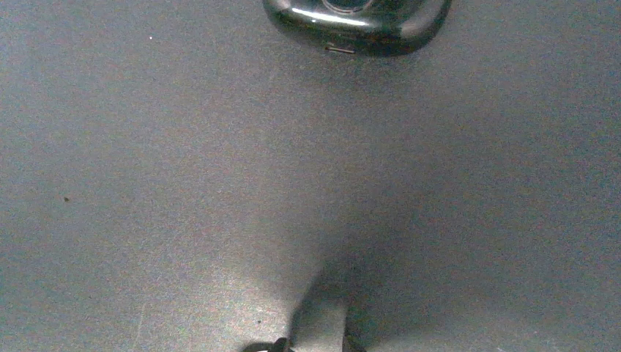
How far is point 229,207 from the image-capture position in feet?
0.372

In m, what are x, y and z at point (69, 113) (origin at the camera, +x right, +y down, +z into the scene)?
(-0.092, -0.025, 0.122)

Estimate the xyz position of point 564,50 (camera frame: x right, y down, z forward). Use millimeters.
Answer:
(76, -37, 92)

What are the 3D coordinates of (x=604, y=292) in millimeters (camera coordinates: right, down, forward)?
(90, 35, 95)

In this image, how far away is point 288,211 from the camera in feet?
0.360

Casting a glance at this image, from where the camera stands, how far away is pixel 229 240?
0.114 metres

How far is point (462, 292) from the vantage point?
0.102 meters

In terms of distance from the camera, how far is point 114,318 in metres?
0.125

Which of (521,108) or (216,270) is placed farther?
(216,270)

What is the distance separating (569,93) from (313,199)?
0.274 feet

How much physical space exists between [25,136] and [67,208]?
0.111 ft

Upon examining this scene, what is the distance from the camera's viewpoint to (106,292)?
12.5cm

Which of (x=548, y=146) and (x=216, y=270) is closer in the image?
(x=548, y=146)

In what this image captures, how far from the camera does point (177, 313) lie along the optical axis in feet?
0.394

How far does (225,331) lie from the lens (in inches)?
4.61

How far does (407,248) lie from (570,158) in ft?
0.181

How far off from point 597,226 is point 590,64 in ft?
0.157

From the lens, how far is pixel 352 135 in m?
0.104

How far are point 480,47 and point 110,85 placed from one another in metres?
0.129

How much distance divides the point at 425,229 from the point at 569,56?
6.6cm
